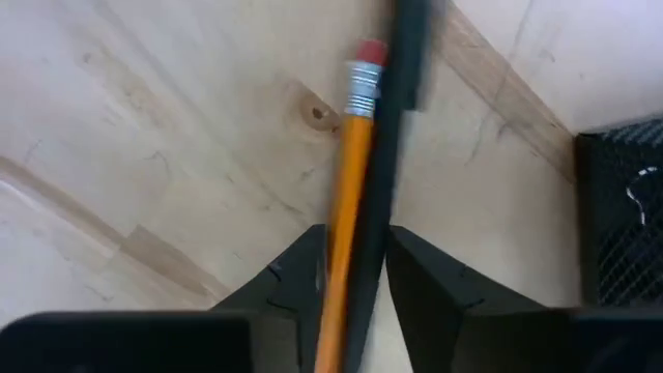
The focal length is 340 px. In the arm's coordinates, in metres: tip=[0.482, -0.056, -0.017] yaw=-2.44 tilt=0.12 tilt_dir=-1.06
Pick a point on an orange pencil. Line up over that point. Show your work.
Orange pencil: pixel (347, 192)
Spot straight below the gripper: (363, 243)
Gap right in the picture ≈ -0.005 m
Gap up in the picture ≈ 0.020 m
Picture right, in the arm's axes = (cos(yaw), sin(yaw)) = (cos(-2.44), sin(-2.44)) = (-0.764, -0.645)
Picture up, in the arm's axes = (-sin(yaw), cos(yaw)) = (0.645, -0.764)
Move = gap right * picture right + gap up * picture up = -0.005 * (-0.764, -0.645) + 0.020 * (0.645, -0.764) = (0.017, -0.012) m
Target = tip + move = (0.482, -0.056) + (0.017, -0.012) = (0.499, -0.068) m
Distance to move = sqrt(0.017^2 + (-0.012)^2) = 0.021 m
Lined up already (within 0.02 m)? 0.021 >= 0.02, so no
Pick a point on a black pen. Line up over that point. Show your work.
Black pen: pixel (388, 155)
Spot straight below the gripper: (363, 243)
Gap right in the picture ≈ 0.006 m
Gap up in the picture ≈ 0.030 m
Picture right, in the arm's axes = (cos(yaw), sin(yaw)) = (cos(-2.44), sin(-2.44)) = (-0.764, -0.645)
Picture up, in the arm's axes = (-sin(yaw), cos(yaw)) = (0.645, -0.764)
Move = gap right * picture right + gap up * picture up = 0.006 * (-0.764, -0.645) + 0.030 * (0.645, -0.764) = (0.015, -0.027) m
Target = tip + move = (0.482, -0.056) + (0.015, -0.027) = (0.497, -0.083) m
Distance to move = sqrt(0.015^2 + (-0.027)^2) = 0.031 m
Lined up already (within 0.02 m)? 0.031 >= 0.02, so no
